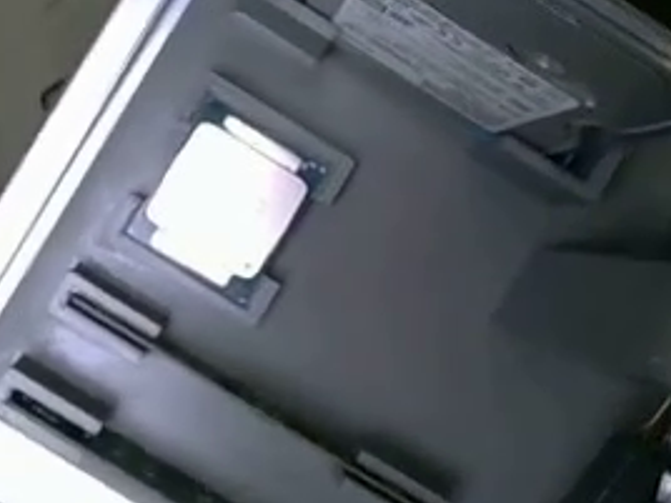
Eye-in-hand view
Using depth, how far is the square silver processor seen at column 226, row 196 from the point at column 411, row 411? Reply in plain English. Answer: The square silver processor seen at column 226, row 196 and the point at column 411, row 411 are 9.8 cm apart.
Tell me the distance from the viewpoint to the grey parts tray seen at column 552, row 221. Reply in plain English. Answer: The depth at the grey parts tray seen at column 552, row 221 is 34.6 cm.
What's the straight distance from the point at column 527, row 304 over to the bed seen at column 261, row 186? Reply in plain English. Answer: I can't spot any bed.
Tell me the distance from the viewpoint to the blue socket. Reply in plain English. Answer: I can't spot any blue socket.
